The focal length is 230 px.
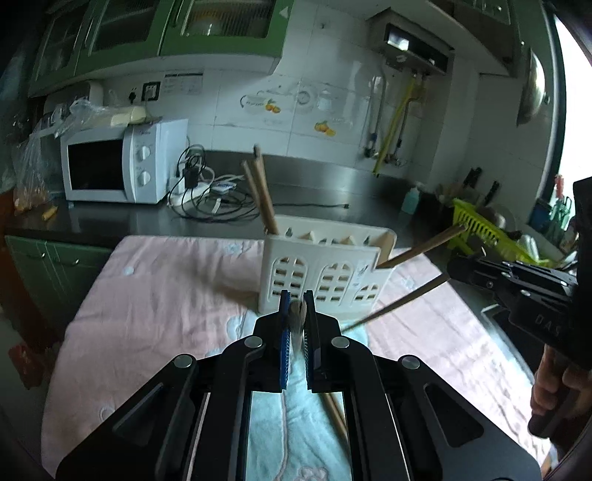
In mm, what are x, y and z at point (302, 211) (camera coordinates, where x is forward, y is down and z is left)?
(761, -91, -12)

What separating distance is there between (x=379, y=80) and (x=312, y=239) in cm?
96.1

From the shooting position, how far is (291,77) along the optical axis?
2.554ft

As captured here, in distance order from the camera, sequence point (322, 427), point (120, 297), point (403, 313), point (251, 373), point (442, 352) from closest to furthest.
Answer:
point (251, 373)
point (322, 427)
point (120, 297)
point (442, 352)
point (403, 313)

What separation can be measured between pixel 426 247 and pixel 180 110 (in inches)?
38.90

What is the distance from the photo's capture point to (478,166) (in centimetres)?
83.9

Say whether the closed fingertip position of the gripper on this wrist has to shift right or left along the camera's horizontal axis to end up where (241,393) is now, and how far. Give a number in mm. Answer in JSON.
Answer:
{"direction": "left", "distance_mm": 17}

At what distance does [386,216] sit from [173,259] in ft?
2.622

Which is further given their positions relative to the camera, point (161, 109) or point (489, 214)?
point (161, 109)

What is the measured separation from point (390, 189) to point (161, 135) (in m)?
1.062

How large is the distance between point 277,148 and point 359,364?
978 mm

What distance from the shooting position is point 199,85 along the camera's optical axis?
714 mm

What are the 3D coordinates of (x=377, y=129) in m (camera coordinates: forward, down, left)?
(0.947, -0.521, -0.377)

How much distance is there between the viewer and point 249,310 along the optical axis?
337 mm

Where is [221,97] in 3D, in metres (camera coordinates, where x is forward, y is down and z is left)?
(0.766, -0.581, 0.317)

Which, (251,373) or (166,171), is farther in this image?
(166,171)

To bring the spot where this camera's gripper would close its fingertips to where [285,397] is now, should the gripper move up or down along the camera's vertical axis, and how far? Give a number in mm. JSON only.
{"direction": "down", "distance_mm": 154}

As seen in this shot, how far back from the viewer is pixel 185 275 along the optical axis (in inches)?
14.49

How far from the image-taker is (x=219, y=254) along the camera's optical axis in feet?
1.455

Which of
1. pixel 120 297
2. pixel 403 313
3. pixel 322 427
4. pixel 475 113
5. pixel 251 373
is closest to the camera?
pixel 251 373

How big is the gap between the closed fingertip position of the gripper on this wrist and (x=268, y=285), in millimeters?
176

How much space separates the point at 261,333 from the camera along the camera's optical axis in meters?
0.089

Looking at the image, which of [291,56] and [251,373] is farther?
[291,56]

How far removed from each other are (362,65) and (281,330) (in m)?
1.110

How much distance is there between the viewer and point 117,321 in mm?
242

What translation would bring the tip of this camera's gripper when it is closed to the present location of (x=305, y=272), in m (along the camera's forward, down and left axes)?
(0.157, 0.008, -0.010)

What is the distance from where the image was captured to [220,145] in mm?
877
